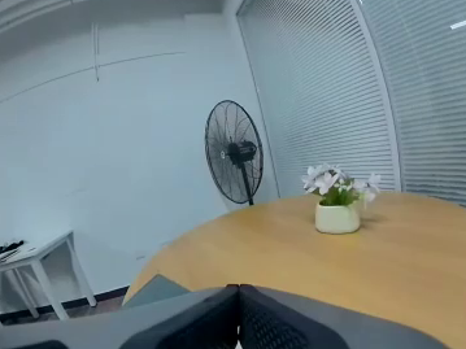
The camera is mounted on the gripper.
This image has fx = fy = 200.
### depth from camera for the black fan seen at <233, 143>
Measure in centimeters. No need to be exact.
Along the camera's viewing axis, the black fan seen at <233, 143> is 143 cm out.

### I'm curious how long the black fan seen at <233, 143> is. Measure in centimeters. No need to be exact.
The object referred to as the black fan seen at <233, 143> is roughly 76 cm long.

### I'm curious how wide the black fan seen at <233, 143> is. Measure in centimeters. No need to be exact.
The span of the black fan seen at <233, 143> from edge to edge is 43 cm.

